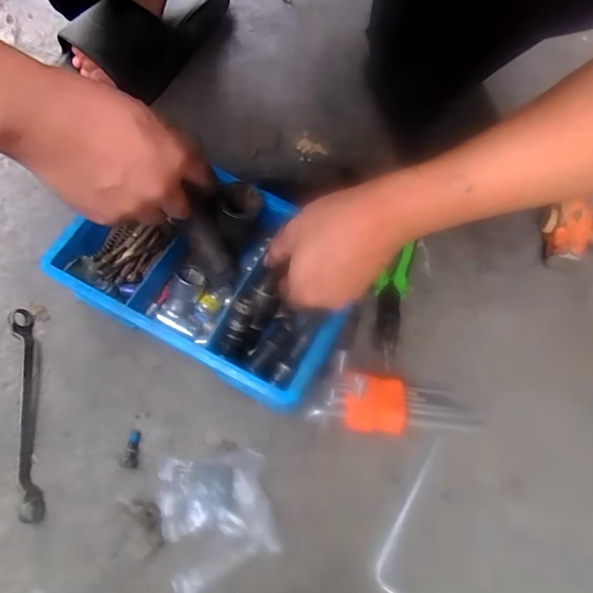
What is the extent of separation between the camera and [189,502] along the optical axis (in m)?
0.374

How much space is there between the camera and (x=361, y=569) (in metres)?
0.367

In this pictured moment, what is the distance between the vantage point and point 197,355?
1.203 ft

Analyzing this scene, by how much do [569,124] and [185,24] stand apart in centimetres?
48.3

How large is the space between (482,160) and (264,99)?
0.363 metres

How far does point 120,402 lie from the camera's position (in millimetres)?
420

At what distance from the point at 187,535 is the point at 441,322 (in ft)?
1.018

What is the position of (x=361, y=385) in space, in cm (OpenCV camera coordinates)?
(5.9, 8.2, 39.9)

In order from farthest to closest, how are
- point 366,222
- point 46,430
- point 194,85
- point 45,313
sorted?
point 194,85, point 45,313, point 46,430, point 366,222

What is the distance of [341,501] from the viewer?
1.268ft

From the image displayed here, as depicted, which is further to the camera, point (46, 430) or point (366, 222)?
point (46, 430)

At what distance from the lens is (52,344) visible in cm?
43.8

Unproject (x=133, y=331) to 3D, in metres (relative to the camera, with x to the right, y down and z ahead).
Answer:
(-0.166, 0.035, 0.444)

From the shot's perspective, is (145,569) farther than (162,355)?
No

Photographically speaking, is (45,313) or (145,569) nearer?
(145,569)

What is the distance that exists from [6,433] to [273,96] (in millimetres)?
475

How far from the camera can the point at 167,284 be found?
16.86 inches

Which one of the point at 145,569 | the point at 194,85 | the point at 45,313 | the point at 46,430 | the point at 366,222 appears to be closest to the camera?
the point at 366,222

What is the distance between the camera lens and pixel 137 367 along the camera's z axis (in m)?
0.433

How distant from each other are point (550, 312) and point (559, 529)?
20.5cm

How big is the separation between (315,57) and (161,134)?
1.193 ft

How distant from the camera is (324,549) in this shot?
37.1 cm

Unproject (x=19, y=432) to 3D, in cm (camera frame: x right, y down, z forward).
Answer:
(-25.7, 12.6, 40.5)
